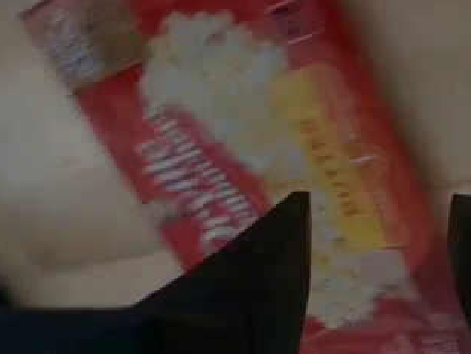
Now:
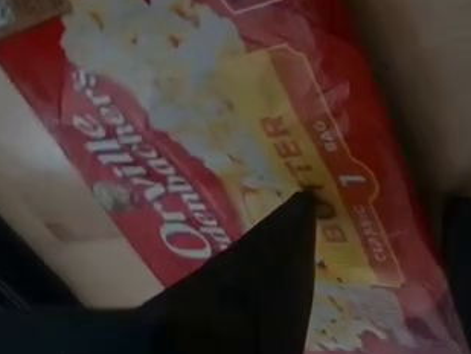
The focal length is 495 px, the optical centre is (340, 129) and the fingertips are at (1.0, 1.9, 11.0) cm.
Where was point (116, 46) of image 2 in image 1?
[189, 80]
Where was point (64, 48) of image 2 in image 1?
[142, 87]
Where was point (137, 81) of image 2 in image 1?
[203, 105]
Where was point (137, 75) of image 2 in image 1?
[203, 100]
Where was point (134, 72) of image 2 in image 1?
[201, 98]
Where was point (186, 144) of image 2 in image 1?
[237, 151]
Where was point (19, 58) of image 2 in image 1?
[99, 100]
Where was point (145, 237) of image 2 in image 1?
[188, 245]
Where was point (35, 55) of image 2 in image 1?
[115, 96]
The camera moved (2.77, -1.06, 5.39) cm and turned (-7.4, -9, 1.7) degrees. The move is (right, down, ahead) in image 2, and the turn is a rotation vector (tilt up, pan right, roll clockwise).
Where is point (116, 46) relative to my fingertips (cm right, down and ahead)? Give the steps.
Match in image 1: (189, 80)
Lens distortion: small
Without the rotation = (189, 80) rotated by (7.4, 9, -1.7) degrees = (266, 20)
Disparity in x = 266 − 116 = 150 px
Pixels from centre = 266 − 340 = -74 px
Depth = (focal length × move right − pixels from centre × move ahead) ÷ disparity = (495 × 2.77 − (-74) × 5.39) ÷ 150 = (1371.15 − (-398.86)) ÷ 150 = 1770.01 ÷ 150 = 11.8 cm
Right of the camera = (x − centre x) × depth ÷ focal length = (116 − 340) × 11.8 ÷ 495 = -5.3 cm
Down from the camera = (y − centre y) × depth ÷ focal length = (46 − 129) × 11.8 ÷ 495 = -2.0 cm
From the fingertips = (right, down, depth) − fingertips = (-5.3, -2.0, 11.8) − (1.0, 1.9, 11.0) = (-6.3, -3.9, 0.8) cm
Between the fingers? no
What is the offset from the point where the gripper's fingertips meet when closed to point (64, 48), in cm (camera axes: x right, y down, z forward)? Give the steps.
Match in image 1: (142, 87)
Lens distortion: small
Without the rotation = (142, 87) rotated by (7.4, 9, -1.7) degrees = (223, 30)
Disparity in x = 223 − 64 = 159 px
Pixels from centre = 223 − 340 = -117 px
Depth = (focal length × move right − pixels from centre × move ahead) ÷ disparity = (495 × 2.77 − (-117) × 5.39) ÷ 159 = (1371.15 − (-630.63)) ÷ 159 = 2001.78 ÷ 159 = 12.6 cm
Right of the camera = (x − centre x) × depth ÷ focal length = (64 − 340) × 12.6 ÷ 495 = -7.0 cm
Down from the camera = (y − centre y) × depth ÷ focal length = (48 − 129) × 12.6 ÷ 495 = -2.1 cm
From the fingertips = (right, down, depth) − fingertips = (-7.0, -2.1, 12.6) − (1.0, 1.9, 11.0) = (-8.0, -4.0, 1.6) cm
Between the fingers? no
